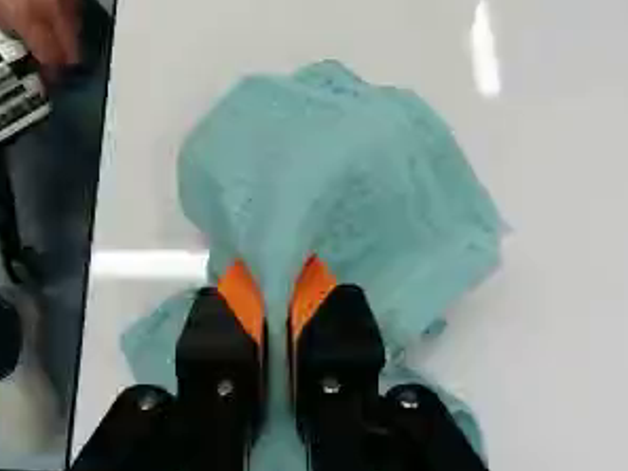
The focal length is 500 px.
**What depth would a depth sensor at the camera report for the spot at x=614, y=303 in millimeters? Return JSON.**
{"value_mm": 263}

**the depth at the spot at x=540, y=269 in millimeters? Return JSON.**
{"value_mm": 264}

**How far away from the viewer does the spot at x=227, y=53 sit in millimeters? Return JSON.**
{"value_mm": 282}

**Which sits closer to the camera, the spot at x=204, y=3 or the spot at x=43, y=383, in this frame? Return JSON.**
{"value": "spot at x=204, y=3"}

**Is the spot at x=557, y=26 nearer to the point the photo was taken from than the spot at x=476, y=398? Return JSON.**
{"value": false}

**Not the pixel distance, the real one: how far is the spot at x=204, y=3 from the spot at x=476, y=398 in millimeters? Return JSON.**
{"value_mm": 261}

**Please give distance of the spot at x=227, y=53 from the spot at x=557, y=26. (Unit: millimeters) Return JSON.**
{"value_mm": 199}

